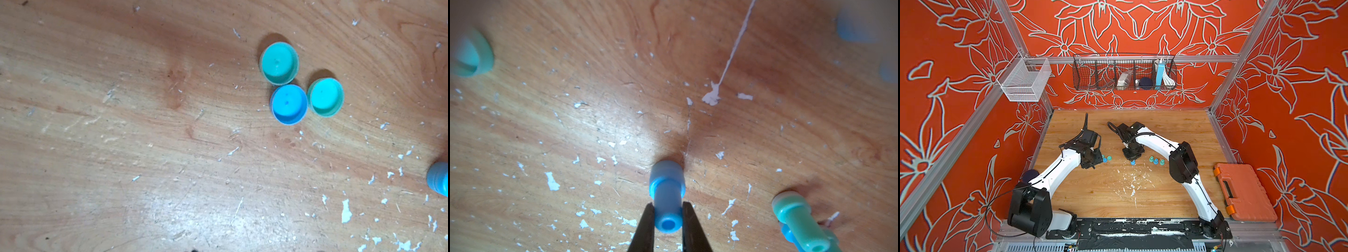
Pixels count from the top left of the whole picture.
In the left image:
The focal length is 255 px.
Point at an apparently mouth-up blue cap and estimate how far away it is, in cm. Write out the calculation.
Position in the image: (289, 104)
Edges: (270, 105), (308, 105)
Size in the image = 308 - 270 = 38 px
Real size ~ 2.7 cm
Distance = focal length * real size / size in the image = 255 * 2.7 / 38 = 18.1 cm
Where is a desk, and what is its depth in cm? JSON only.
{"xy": [41, 98], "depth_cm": 14.9}
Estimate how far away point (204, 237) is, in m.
0.188
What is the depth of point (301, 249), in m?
0.210
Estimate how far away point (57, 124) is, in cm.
15.3
